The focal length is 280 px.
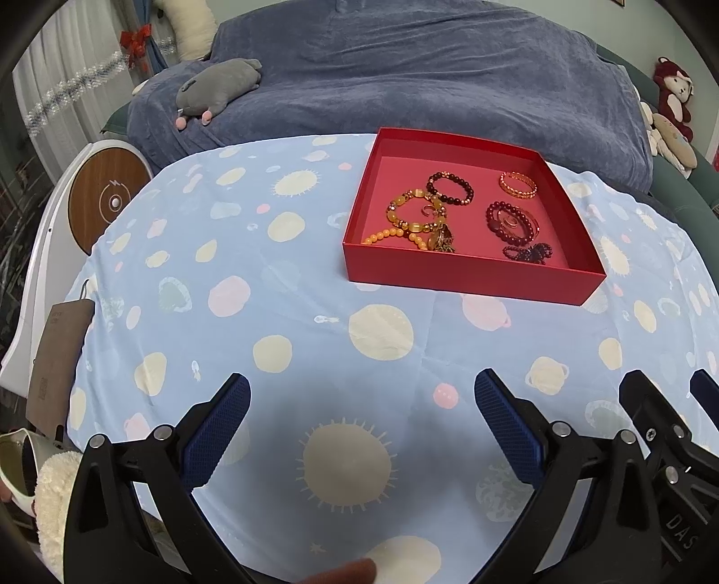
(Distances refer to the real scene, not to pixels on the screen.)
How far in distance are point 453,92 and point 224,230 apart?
901 mm

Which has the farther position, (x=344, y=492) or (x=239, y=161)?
(x=239, y=161)

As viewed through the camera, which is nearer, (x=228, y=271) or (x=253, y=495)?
(x=253, y=495)

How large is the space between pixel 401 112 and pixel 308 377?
2.752 ft

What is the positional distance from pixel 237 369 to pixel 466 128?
900 millimetres

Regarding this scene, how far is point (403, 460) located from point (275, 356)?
12.8 cm

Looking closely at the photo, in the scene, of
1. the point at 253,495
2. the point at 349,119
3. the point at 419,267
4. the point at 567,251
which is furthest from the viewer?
the point at 349,119

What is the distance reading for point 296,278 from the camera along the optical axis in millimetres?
258

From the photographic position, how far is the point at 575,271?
181 mm

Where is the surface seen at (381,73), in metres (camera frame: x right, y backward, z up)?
(0.090, -0.893, 0.917)

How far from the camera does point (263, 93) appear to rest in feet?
2.896

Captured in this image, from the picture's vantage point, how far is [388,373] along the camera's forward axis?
201mm

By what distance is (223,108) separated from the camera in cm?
81.2

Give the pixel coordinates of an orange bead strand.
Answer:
[388, 233]

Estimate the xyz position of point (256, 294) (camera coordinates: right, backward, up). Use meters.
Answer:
(-0.098, -0.251, -0.002)

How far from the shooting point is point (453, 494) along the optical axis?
143mm

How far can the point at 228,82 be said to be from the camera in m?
0.795

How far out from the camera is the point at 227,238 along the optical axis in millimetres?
302
